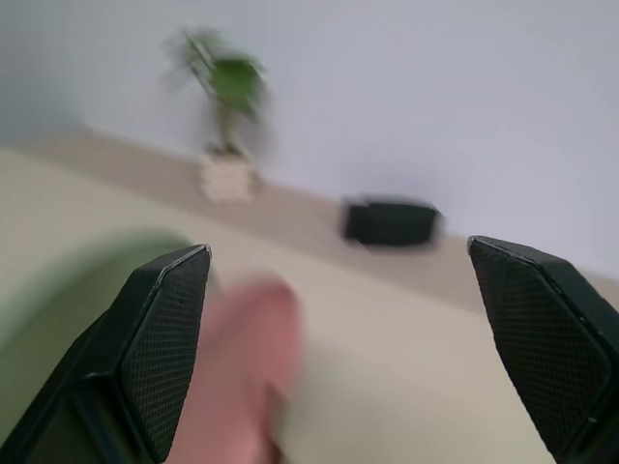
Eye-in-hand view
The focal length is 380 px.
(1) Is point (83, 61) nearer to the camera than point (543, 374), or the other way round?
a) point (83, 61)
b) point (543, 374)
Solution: b)
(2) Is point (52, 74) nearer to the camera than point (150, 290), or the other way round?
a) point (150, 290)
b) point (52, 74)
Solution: a)
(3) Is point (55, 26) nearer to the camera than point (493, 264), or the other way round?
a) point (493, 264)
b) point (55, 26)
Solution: a)
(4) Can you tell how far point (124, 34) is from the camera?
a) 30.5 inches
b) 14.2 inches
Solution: a)
